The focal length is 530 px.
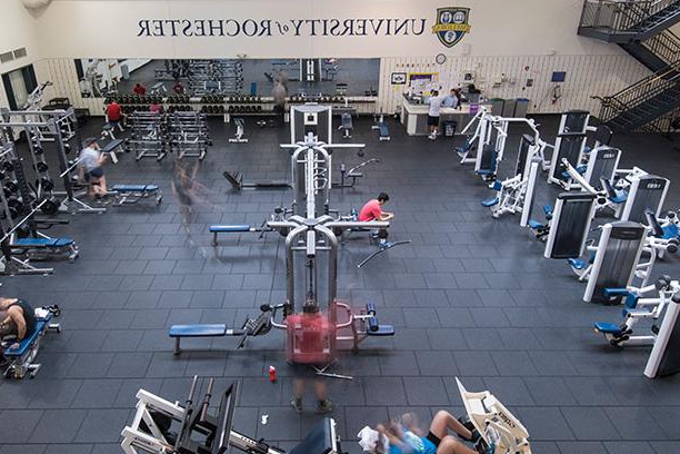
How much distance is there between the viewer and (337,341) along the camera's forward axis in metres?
6.79

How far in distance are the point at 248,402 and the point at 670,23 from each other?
14.5 m

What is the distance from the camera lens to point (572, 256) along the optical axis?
30.2ft

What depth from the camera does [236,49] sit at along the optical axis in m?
15.8

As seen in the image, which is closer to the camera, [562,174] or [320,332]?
[320,332]

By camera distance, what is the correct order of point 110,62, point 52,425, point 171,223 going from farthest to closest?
point 110,62 > point 171,223 > point 52,425

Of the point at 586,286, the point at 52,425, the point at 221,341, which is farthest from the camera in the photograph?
the point at 586,286

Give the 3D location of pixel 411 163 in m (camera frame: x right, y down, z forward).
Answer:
(1.78, -1.61, 13.57)

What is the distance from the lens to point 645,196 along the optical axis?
9833 millimetres

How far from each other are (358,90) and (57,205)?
1100cm

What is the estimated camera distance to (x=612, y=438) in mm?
5674

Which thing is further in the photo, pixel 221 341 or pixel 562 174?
pixel 562 174

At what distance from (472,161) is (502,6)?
534cm

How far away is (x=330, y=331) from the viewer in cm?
628

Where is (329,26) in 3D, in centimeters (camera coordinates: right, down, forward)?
(-35, -591, 1570)

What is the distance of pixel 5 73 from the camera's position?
13.5 m

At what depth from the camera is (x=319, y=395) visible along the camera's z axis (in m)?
6.01

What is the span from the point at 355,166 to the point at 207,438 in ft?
29.9

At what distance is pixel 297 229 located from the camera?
6.28 m

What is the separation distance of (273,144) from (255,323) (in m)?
8.89

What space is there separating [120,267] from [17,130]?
885 cm

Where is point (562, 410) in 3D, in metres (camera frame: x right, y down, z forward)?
(2.45, 2.03, 6.02)

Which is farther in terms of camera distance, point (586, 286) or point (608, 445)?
point (586, 286)
